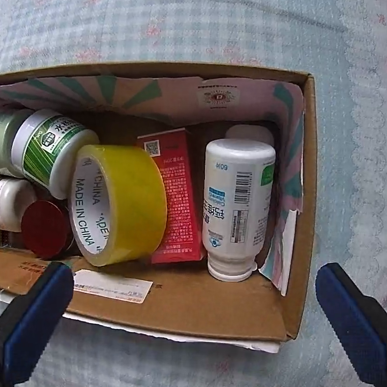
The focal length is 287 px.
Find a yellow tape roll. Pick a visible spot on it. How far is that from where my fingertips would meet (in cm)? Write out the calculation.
Where the fingertips would meet: pixel (195, 263), depth ≈ 12.9 cm
Yellow tape roll: pixel (117, 203), depth ≈ 18.1 cm
Forward = object depth - fingertip depth = 18.1 - 12.9 = 5.2 cm
Right of the fingertips ≈ -5.0 cm
Down from the fingertips ≈ -2.5 cm
Distance = √(forward² + right² + down²) = √(5.2² + (-5.0)² + (-2.5)²) = 7.6 cm
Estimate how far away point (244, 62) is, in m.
0.255
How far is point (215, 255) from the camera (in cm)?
21.0
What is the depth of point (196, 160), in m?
0.245
